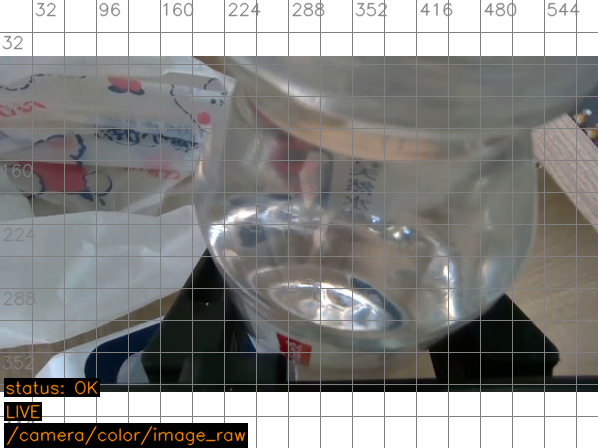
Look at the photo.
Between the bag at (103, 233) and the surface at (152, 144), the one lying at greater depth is the surface at (152, 144).
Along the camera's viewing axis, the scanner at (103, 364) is 15 cm out.
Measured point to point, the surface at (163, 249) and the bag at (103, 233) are 3 cm apart.
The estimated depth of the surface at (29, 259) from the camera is 14 cm.
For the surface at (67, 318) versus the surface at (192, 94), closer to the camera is the surface at (67, 318).
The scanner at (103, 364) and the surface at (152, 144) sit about 21 cm from each other.
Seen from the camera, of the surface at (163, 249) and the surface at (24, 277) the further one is the surface at (163, 249).
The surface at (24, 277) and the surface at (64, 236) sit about 2 cm from each other.
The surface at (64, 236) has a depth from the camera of 15 cm.
